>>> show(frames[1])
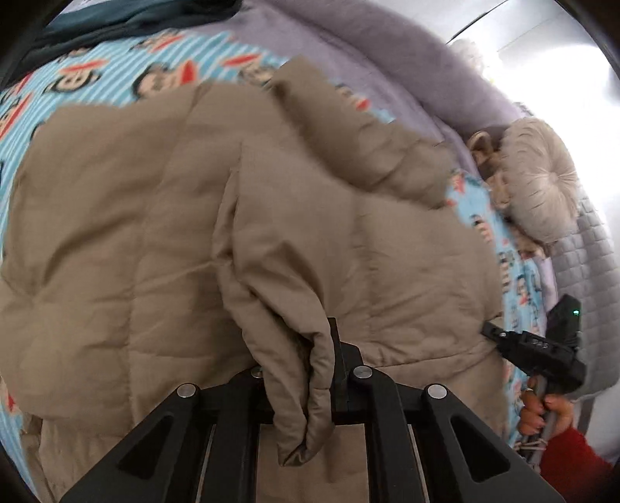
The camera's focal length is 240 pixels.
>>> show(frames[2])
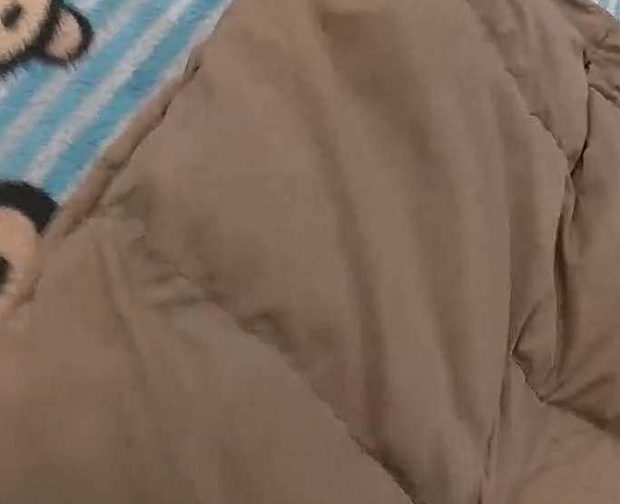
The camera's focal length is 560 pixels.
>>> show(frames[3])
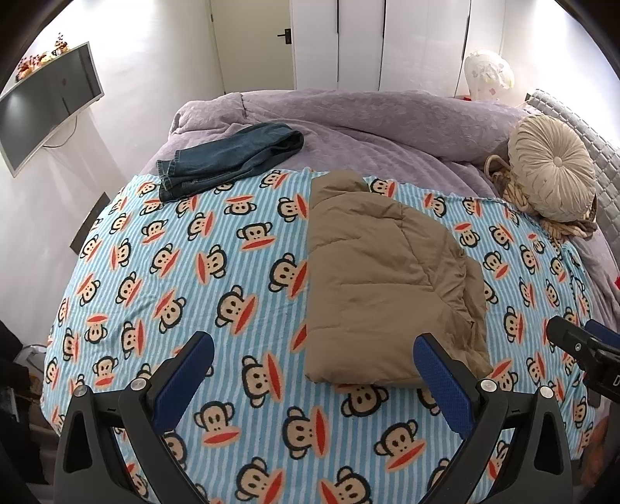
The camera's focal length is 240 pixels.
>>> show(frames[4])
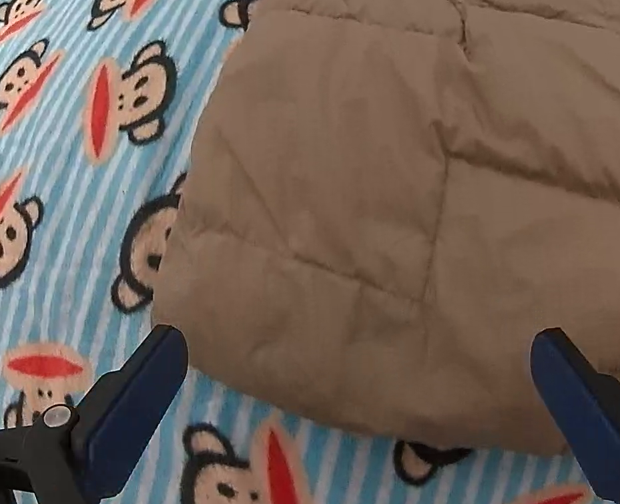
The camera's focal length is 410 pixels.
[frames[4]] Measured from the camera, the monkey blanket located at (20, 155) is 9.1 inches away.
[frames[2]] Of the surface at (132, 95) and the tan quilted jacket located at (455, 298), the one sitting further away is the surface at (132, 95).
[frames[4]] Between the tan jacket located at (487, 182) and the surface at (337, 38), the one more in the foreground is the tan jacket located at (487, 182).
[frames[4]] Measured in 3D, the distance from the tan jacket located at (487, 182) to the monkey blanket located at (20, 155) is 11.4 inches.
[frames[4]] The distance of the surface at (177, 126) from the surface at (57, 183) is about 3.5 inches.
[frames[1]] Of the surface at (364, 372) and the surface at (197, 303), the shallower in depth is the surface at (364, 372).
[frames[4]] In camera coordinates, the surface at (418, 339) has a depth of 5.6 inches.
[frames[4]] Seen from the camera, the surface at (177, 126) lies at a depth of 8.8 inches.
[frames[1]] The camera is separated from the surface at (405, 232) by 7.5 inches.
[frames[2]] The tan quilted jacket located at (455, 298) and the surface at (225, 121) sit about 2.6 inches from each other.
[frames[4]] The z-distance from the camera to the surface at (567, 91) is 5.3 inches.
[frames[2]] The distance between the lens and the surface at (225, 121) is 4.8 inches.
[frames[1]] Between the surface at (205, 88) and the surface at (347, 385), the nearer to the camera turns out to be the surface at (347, 385).
